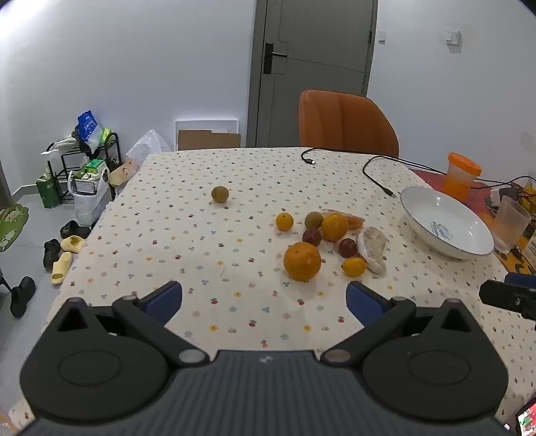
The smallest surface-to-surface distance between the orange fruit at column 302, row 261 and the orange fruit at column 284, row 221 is 66mm.
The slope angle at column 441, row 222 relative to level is 5°.
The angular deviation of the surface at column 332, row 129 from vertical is 18°.
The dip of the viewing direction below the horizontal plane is 35°.
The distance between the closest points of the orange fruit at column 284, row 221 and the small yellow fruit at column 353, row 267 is 91mm.
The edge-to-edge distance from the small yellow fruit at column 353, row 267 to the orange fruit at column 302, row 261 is 35mm.
